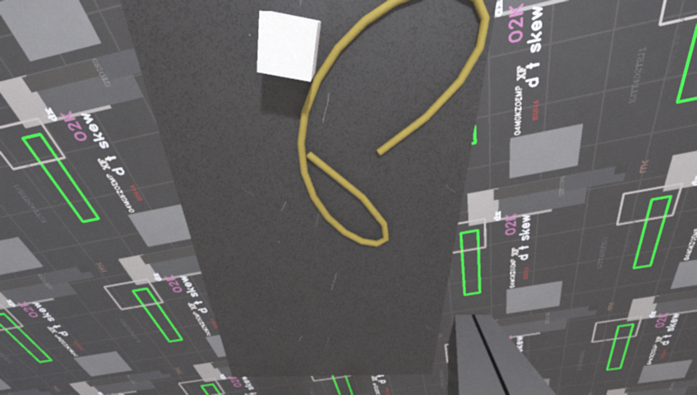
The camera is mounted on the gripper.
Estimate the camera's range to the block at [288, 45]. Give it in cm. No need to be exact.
Close to 19 centimetres.

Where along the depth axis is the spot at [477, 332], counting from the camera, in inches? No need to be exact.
The spot at [477, 332] sits about 4 inches away.

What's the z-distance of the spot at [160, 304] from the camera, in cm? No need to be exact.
It's 33 centimetres away.

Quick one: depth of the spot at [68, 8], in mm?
Somewhere near 206 millimetres.

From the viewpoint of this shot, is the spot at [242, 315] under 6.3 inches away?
nope

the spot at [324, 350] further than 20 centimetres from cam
yep

